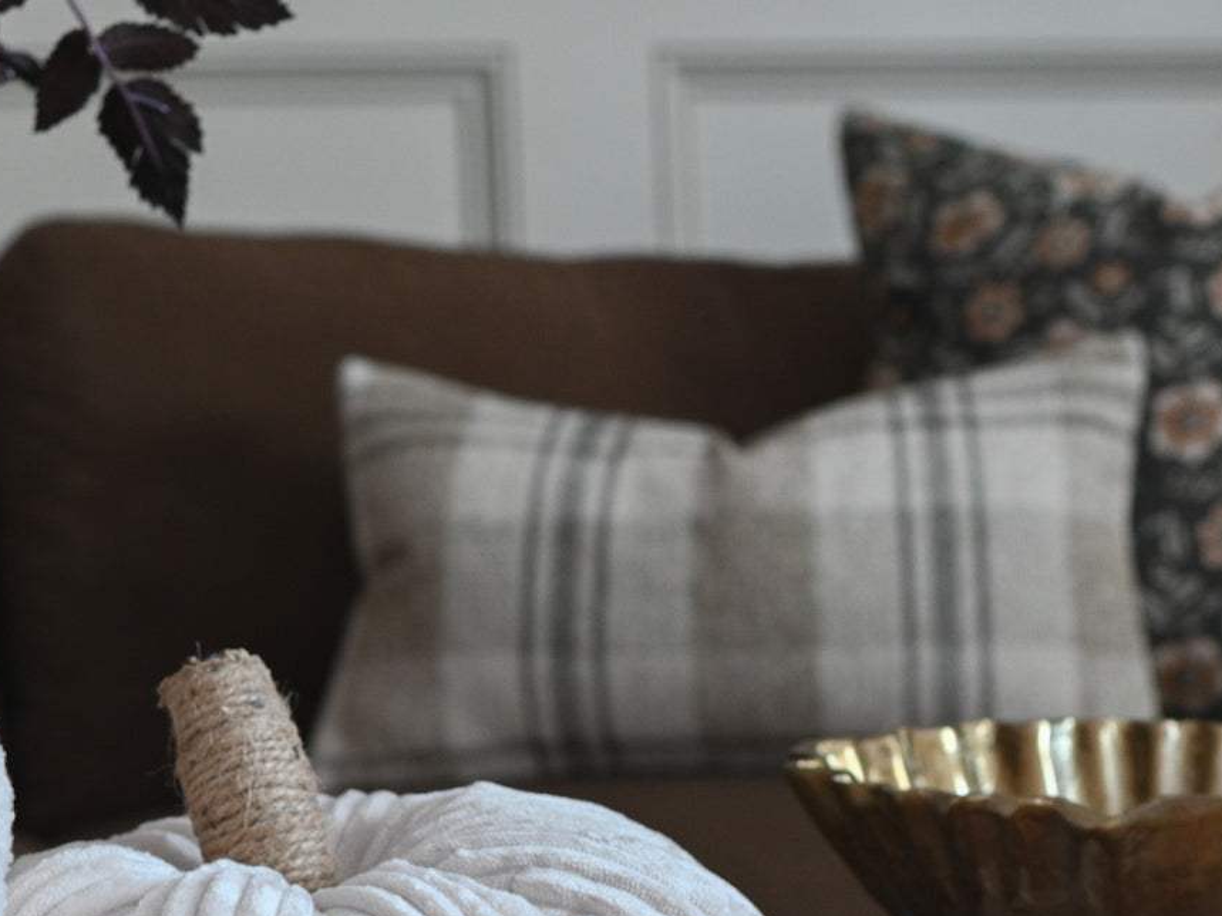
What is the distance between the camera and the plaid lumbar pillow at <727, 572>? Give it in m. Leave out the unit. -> 1.89
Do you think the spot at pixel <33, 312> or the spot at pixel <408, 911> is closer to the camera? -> spot at pixel <408, 911>
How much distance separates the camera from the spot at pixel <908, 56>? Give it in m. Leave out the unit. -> 2.60
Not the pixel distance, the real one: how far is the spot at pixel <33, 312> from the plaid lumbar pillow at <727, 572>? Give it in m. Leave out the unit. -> 0.46
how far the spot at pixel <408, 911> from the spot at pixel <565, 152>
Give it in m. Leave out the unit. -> 1.67
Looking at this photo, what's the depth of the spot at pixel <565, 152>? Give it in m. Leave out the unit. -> 2.57
